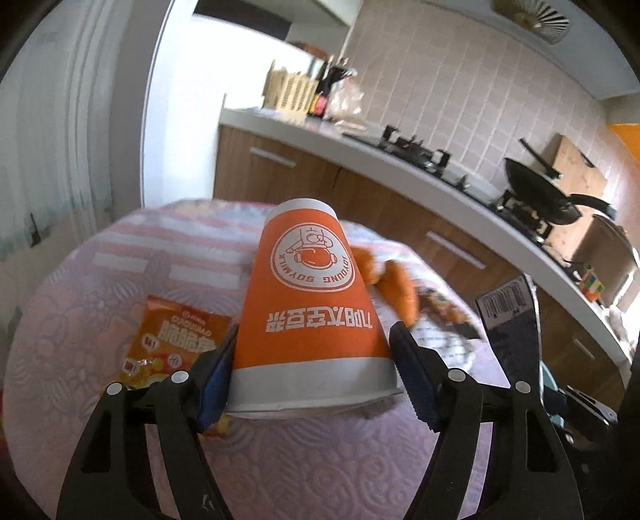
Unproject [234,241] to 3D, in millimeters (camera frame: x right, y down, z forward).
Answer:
(-98, -27, 269)

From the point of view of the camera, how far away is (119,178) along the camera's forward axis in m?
0.542

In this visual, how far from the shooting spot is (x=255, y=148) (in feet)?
1.881

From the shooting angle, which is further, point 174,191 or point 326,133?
point 174,191

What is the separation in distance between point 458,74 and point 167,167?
3.540 feet

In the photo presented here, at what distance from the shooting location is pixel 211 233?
26.5cm

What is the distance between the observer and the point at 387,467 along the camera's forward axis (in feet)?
0.447

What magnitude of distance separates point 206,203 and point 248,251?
11.4 cm

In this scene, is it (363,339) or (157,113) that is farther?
(157,113)

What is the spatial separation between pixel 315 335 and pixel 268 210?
0.293 meters

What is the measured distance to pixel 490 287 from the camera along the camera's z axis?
438 mm

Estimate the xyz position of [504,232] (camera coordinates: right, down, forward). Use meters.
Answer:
(0.350, -0.061, 0.371)

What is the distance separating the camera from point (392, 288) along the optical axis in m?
0.217

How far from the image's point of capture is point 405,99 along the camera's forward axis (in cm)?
80.2

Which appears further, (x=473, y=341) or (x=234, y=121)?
(x=234, y=121)

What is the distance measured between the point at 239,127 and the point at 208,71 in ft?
0.621

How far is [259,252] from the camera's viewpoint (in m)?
0.133

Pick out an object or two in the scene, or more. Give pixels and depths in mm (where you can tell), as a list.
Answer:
- orange snack wrapper [172, 340]: 153 mm
- orange paper cup [308, 296]: 98 mm
- wok [540, 192]
- kitchen counter [393, 172]: 438 mm
